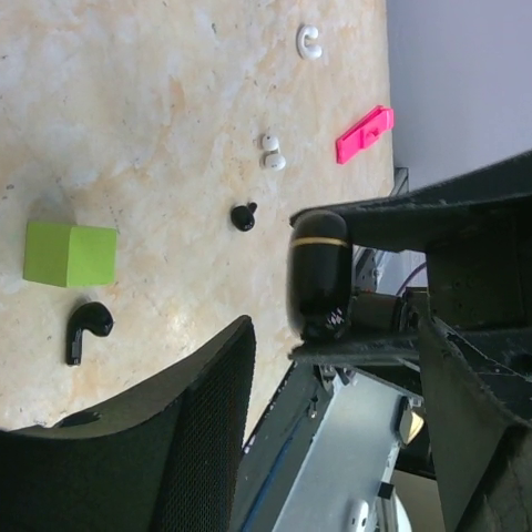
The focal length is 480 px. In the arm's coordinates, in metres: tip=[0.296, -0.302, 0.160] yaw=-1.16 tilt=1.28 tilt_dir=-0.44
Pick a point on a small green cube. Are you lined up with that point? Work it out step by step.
Small green cube: at (69, 249)
Going straight down, the gripper lands at: (46, 290)
Error right in the picture ~ 0.003 m
Error up in the picture ~ 0.017 m
Picture right, in the arm's axes = (cos(yaw), sin(yaw)) = (cos(-1.16), sin(-1.16)) = (0.399, -0.917)
Picture up, in the arm's axes = (-sin(yaw), cos(yaw)) = (0.917, 0.399)
Move = error right * picture right + error up * picture up = 0.003 * (0.399, -0.917) + 0.017 * (0.917, 0.399) = (0.017, 0.004) m
Target = tip + move = (0.296, -0.302) + (0.017, 0.004) = (0.313, -0.298) m
Distance to move = sqrt(0.017**2 + 0.004**2) = 0.017 m
Lined up (within 0.02 m)? 0.017 < 0.02, so yes
